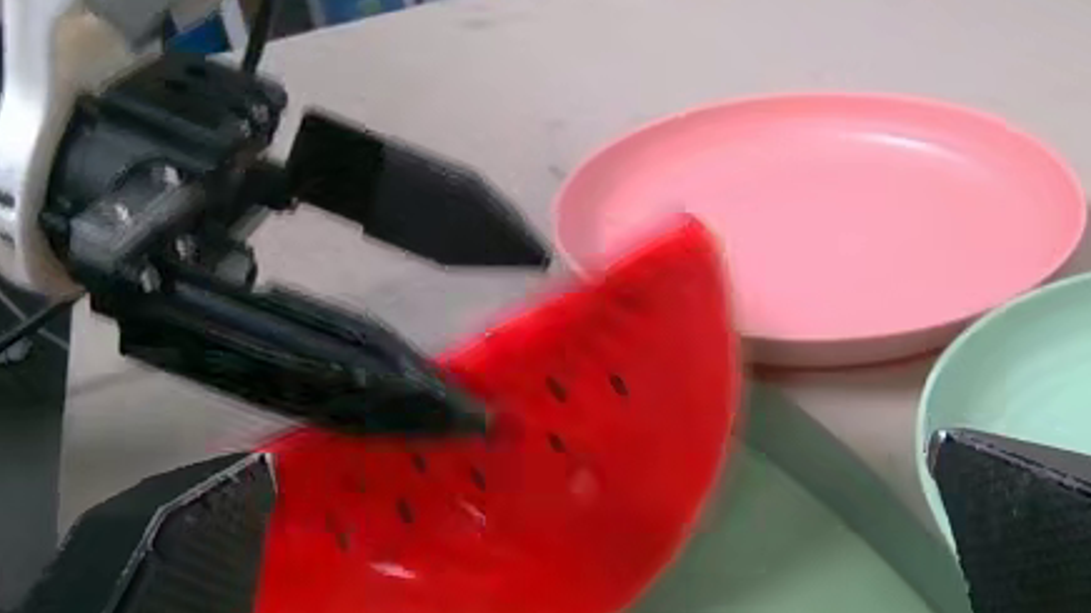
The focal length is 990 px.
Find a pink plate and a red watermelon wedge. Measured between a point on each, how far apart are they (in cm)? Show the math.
Pink plate: at (872, 218), depth ≈ 38.0 cm
Red watermelon wedge: at (434, 569), depth ≈ 23.5 cm
Offset across the image ≈ 19.3 cm
Depth offset = 38.0 - 23.5 = 14.5 cm
Straight-line distance = sqrt(offset across the image^2 + depth offset^2) = sqrt(19.3^2 + 14.5^2) = 24.1 cm
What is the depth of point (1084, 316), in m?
0.301
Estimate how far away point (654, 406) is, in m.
0.232
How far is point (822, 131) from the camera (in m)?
0.443
